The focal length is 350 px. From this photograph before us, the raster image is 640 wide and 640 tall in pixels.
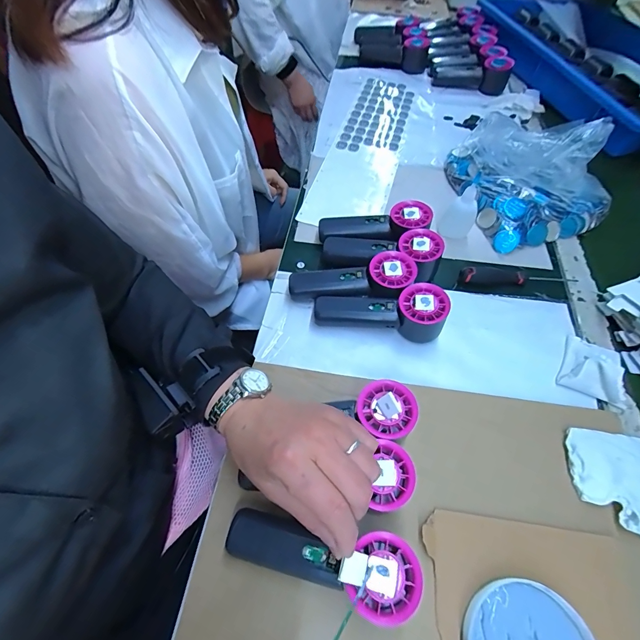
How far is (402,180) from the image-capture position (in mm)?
633

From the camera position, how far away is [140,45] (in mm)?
307

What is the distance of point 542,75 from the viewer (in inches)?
29.60

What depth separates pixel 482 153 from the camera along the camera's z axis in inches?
22.85

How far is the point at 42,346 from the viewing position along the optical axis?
7.34 inches

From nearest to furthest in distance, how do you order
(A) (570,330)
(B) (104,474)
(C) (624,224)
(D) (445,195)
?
1. (B) (104,474)
2. (A) (570,330)
3. (D) (445,195)
4. (C) (624,224)

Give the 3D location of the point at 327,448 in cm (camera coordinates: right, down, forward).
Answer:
(0.5, 9.3, 25.2)

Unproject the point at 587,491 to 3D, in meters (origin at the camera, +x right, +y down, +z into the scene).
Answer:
(0.259, 0.166, 0.335)

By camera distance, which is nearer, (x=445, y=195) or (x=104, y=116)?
(x=104, y=116)

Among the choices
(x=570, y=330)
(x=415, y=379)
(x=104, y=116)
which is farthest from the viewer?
(x=570, y=330)

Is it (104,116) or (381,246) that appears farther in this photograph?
(381,246)

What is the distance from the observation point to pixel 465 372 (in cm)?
41.3

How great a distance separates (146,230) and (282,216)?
1.531 ft

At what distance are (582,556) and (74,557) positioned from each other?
0.401m

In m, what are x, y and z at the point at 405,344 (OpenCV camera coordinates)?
(0.106, 0.030, 0.431)

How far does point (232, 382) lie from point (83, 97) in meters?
0.270

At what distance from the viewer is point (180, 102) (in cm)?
35.4

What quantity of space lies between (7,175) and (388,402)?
0.999ft

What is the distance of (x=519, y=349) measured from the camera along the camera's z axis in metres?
0.429

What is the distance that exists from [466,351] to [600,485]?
0.176 m

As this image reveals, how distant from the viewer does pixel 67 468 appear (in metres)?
0.191

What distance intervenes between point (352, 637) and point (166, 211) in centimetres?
44.5

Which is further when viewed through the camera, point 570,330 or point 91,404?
point 570,330
